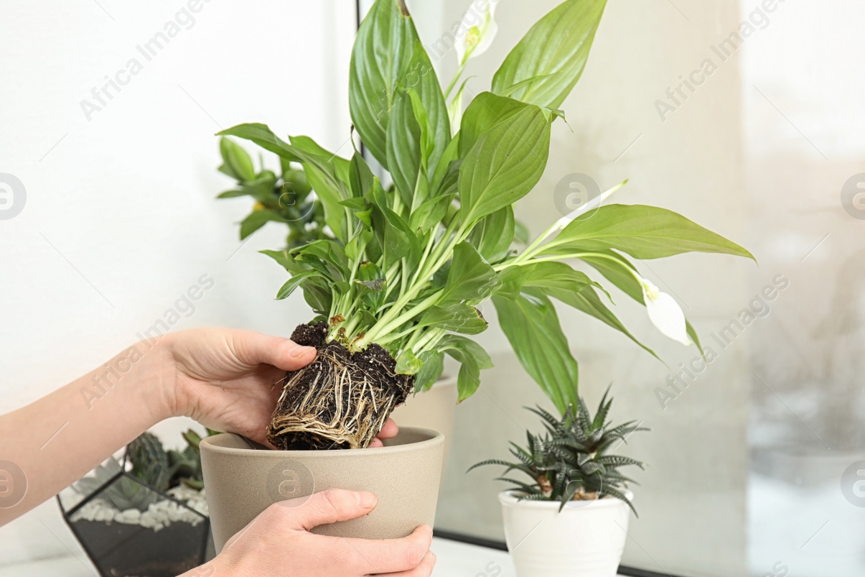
**Question:** which one closer to camera, the glass terrarium or the beige ceramic pot seen at (319, 471)?
**Answer:** the beige ceramic pot

**Question:** which one closer to camera, the plant root or the point at (531, 327)?
**Answer:** the plant root

**Question:** which one closer to camera, the point at (830, 523) or the point at (457, 517)?
**Answer:** the point at (830, 523)

**Question:** which one closer to camera, the white plant pot seen at (564, 551) or the point at (181, 52)?
**Answer:** the white plant pot seen at (564, 551)

**Question:** Measure how far the white plant pot seen at (564, 551) and the plant root seen at (336, 396) are from each other. Round it.
**Answer:** 9 inches

**Question:** From the glass terrarium seen at (136, 526), how far is the beige ceramic pot seen at (319, 471)? Round it.
**Answer:** 11 inches

